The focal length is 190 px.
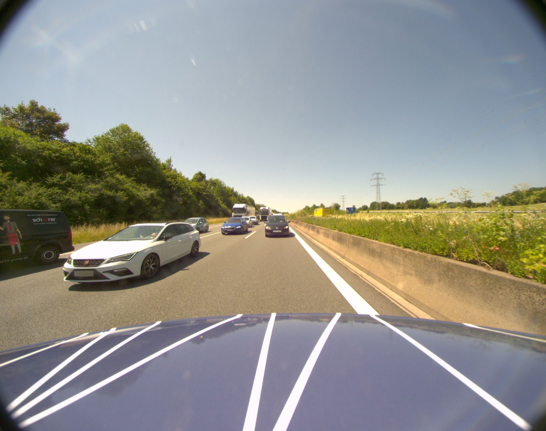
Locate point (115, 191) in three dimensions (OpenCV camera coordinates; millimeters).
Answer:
(-17419, -2819, 21015)

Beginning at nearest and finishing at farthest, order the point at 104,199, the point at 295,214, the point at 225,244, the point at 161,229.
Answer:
1. the point at 161,229
2. the point at 225,244
3. the point at 104,199
4. the point at 295,214

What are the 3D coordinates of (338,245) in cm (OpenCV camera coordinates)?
(262, 116, 785)

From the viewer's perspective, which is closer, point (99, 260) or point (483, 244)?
point (483, 244)

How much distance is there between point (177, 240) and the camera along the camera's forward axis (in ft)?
21.0

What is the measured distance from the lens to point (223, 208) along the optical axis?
5880cm

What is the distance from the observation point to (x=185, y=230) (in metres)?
7.23

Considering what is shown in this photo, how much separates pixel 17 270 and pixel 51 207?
37.4 ft

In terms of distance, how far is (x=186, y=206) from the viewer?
35.3 m

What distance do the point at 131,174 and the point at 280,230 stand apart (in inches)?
1016

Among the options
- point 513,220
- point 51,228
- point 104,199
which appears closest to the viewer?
point 513,220

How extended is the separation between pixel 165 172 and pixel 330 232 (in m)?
34.6

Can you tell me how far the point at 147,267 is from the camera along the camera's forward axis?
494 cm

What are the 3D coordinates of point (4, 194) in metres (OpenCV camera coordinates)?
(-18.17, -1.53, 12.91)

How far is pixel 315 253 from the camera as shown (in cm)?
823

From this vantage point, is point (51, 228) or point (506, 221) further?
point (51, 228)

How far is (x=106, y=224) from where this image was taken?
18.4 metres

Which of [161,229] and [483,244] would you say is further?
[161,229]

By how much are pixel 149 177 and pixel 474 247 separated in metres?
33.4

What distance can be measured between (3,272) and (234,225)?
11.5 metres

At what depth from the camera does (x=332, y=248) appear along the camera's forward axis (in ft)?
27.4

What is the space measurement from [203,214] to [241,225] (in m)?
34.2

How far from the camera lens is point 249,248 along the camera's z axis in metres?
10.1
